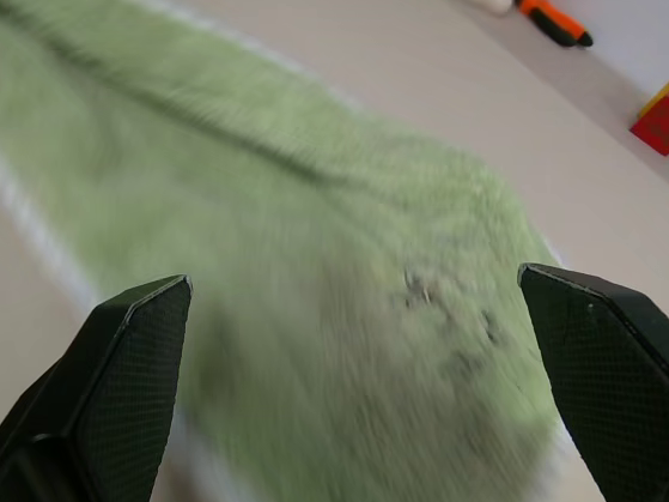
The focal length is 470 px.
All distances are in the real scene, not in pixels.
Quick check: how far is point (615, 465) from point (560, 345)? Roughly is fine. 0.02 m
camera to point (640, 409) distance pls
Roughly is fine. 0.07 m
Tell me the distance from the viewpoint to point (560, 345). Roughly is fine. 0.09 m
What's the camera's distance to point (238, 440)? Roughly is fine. 0.12 m
